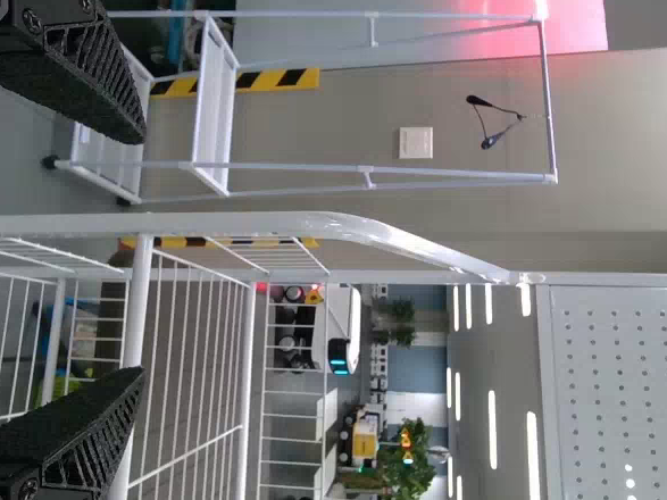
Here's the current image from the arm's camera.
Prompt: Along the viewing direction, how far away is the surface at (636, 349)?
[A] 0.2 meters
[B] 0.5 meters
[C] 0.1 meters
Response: B

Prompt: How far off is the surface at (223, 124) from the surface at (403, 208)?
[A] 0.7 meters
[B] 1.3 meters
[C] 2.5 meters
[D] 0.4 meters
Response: A

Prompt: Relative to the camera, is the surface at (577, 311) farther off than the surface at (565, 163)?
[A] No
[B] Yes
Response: A

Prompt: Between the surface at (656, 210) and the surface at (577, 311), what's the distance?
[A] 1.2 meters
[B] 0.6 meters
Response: A

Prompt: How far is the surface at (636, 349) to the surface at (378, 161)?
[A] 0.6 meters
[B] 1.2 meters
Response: B

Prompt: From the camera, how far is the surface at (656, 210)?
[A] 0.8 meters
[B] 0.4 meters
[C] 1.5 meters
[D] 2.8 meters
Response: C

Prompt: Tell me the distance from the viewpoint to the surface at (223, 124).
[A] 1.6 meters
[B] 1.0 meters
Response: A

